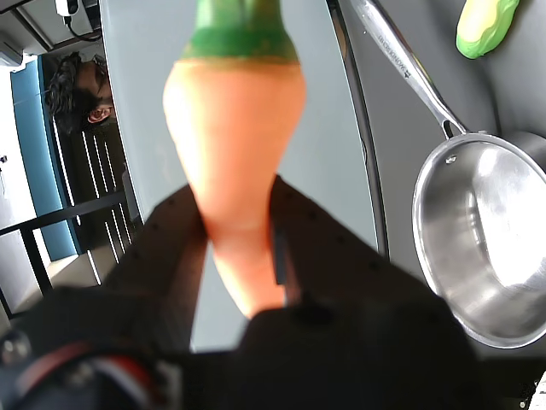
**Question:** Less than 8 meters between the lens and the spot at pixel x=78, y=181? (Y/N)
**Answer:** Y.

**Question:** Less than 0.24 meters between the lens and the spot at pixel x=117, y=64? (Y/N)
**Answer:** N.

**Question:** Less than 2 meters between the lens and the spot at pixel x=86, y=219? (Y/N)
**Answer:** N.

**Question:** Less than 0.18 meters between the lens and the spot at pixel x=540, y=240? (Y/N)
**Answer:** N.

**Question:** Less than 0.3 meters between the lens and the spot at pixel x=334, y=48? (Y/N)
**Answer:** N.

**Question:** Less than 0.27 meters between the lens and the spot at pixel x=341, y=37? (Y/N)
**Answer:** N.

